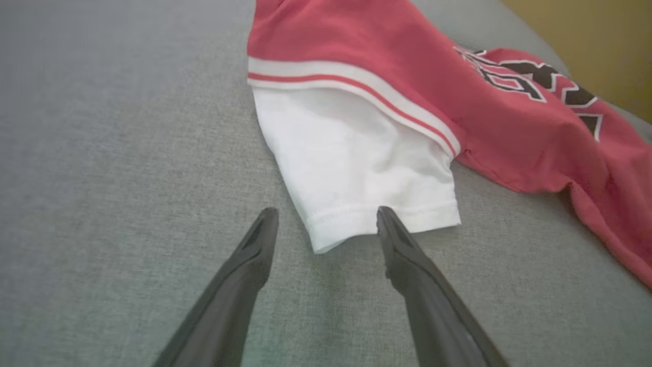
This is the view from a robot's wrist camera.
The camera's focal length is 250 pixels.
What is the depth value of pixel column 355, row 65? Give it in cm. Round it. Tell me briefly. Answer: Pixel column 355, row 65 has a depth from the camera of 15 cm.
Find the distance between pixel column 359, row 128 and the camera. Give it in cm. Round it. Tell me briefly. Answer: Pixel column 359, row 128 is at a depth of 15 cm.
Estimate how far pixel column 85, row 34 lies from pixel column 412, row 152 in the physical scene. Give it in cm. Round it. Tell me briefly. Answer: Pixel column 85, row 34 lies at a distance from pixel column 412, row 152 of about 27 cm.
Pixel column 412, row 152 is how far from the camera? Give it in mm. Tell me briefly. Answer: The distance between the lens and pixel column 412, row 152 is 156 mm.
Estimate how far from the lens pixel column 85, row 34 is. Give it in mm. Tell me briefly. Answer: Seen from the camera, pixel column 85, row 34 lies at a depth of 187 mm.
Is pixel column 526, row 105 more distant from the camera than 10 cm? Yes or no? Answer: yes
